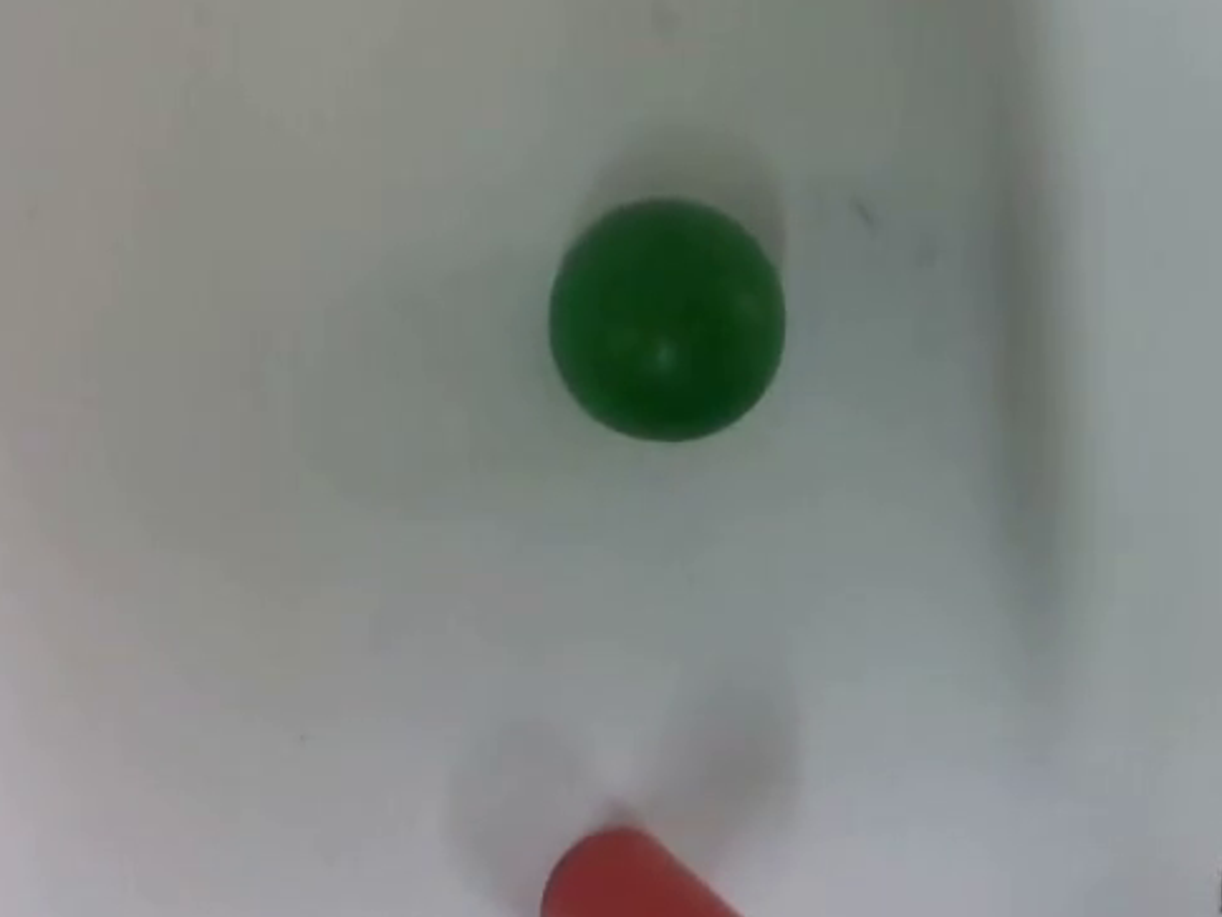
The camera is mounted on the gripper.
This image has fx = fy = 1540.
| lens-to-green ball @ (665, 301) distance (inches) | 11 |
